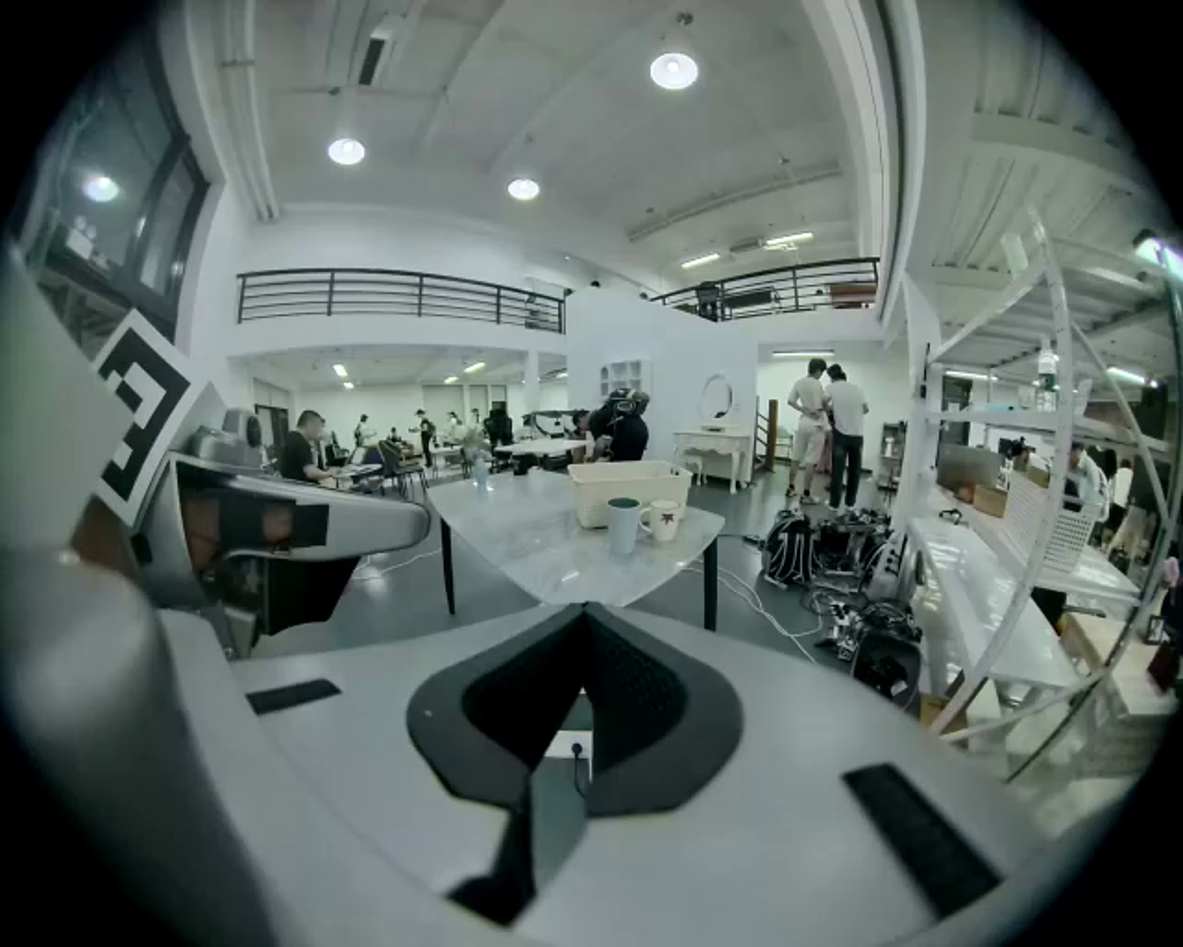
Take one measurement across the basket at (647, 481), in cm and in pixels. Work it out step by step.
Physical size ≈ 33.8 cm
Edge pixels: (575, 497), (688, 488)
Size in the image = √((688 − 575)² + (497 − 488)²) = 113 px
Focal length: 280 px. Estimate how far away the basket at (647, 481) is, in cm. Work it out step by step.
Distance = focal length × physical size ÷ size in the image = 280 × 33.8 ÷ 113 = 83.8 cm
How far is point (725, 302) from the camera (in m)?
4.474
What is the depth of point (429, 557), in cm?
210.0
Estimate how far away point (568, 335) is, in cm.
511.0
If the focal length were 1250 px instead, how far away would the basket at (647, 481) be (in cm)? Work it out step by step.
Distance = focal length × physical size ÷ size in the image = 1250 × 33.8 ÷ 113 = 373.9 cm
